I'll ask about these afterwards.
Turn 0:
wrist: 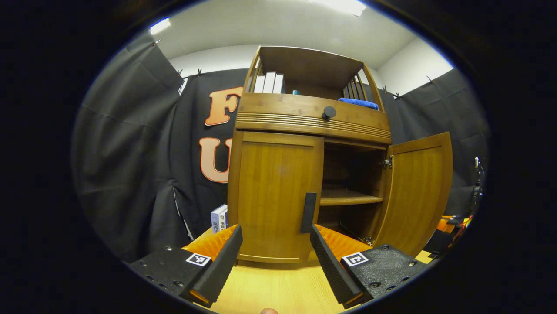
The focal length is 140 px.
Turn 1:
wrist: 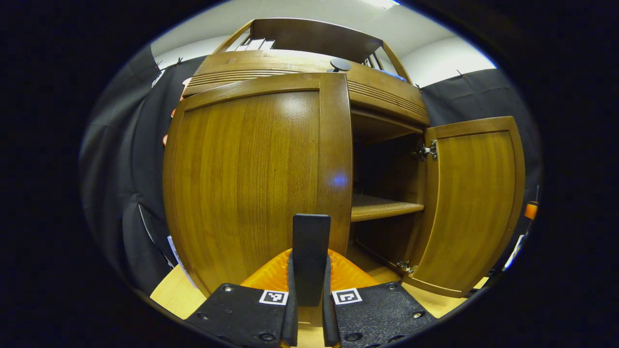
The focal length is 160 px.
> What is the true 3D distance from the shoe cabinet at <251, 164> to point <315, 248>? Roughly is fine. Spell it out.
Twelve centimetres
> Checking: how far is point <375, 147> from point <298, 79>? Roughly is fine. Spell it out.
Forty-five centimetres
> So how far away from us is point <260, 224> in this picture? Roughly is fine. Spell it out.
Seventeen centimetres
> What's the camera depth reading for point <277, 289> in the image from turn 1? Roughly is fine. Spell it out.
Seven centimetres
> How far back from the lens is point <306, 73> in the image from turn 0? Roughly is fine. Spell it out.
Sixty-nine centimetres
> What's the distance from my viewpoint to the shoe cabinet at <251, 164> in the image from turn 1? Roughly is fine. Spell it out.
Seventeen centimetres
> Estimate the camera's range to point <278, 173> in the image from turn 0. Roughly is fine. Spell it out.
Forty-one centimetres
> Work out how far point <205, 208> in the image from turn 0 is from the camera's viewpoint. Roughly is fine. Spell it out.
Eighty-eight centimetres
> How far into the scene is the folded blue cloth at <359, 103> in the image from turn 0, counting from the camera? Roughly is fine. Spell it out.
Forty-four centimetres
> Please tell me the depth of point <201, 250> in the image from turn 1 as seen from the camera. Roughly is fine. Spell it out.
Eighteen centimetres
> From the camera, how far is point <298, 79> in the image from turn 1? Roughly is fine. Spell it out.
Sixteen centimetres
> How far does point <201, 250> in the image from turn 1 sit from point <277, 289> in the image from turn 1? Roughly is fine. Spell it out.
Twenty centimetres
